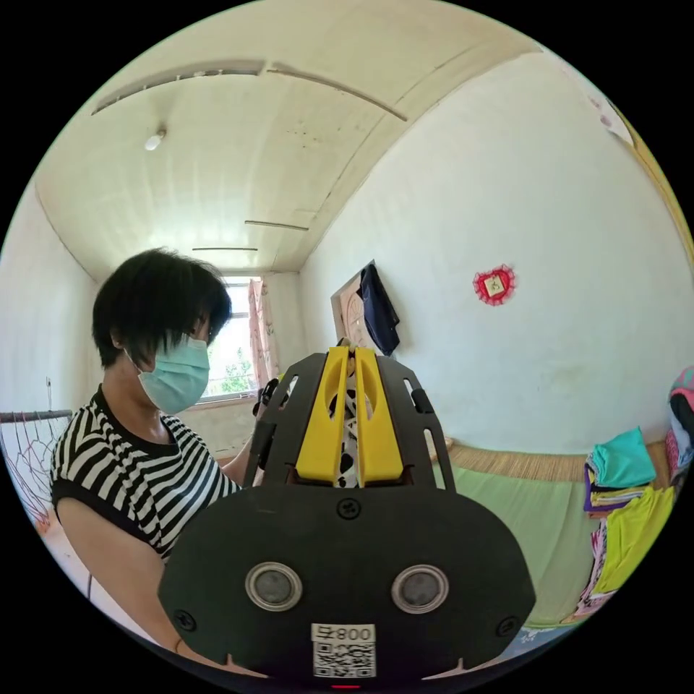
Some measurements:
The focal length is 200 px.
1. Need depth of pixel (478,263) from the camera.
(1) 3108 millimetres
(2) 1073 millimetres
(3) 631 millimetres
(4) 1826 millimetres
(2)
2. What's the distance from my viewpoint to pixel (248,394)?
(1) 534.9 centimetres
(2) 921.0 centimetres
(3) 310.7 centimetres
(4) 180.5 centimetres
(3)
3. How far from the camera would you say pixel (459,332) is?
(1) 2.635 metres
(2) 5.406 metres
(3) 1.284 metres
(3)
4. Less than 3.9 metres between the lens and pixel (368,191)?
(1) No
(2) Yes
(2)
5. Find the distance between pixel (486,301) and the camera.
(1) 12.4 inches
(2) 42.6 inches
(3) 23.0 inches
(2)
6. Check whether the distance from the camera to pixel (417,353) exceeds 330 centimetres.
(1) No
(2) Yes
(1)
